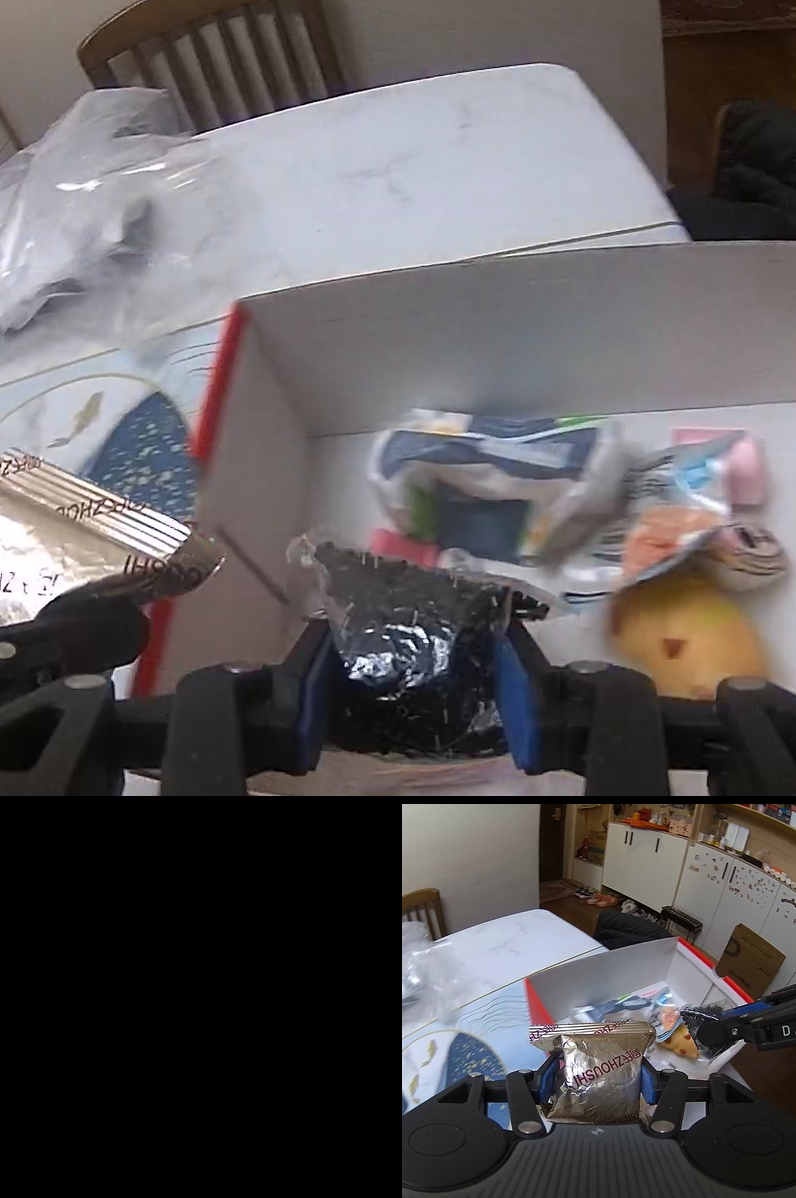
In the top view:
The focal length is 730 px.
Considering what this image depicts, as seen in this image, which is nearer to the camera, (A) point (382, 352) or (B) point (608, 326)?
(B) point (608, 326)

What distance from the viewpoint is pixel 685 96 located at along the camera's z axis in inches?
74.46

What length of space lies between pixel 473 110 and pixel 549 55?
32.16 inches

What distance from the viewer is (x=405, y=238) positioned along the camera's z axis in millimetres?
504

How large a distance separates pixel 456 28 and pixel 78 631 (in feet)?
4.294

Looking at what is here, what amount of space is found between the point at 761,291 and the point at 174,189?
527 millimetres

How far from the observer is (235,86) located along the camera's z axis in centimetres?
127.4

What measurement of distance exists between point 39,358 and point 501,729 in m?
0.525

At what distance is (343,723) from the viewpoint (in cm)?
12.7

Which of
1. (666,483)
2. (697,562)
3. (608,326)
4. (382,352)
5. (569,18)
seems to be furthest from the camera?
(569,18)

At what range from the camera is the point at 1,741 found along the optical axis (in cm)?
6.9

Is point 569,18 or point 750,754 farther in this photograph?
point 569,18

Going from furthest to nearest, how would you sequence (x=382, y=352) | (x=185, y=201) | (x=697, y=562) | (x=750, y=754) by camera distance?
(x=185, y=201) → (x=382, y=352) → (x=697, y=562) → (x=750, y=754)

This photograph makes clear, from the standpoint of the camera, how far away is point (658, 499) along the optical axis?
11.30 inches

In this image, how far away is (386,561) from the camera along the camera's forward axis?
150mm

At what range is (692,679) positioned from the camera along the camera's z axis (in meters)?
0.231

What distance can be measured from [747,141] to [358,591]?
0.500m

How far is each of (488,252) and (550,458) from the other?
0.753ft

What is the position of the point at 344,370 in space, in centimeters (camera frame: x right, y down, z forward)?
(-2.7, -1.4, 36.0)

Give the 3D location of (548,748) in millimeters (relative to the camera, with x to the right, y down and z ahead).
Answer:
(22, 50, 94)

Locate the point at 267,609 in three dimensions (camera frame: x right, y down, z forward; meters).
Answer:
(-0.060, 0.096, 0.319)

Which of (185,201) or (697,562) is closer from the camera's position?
(697,562)

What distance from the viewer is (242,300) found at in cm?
32.9
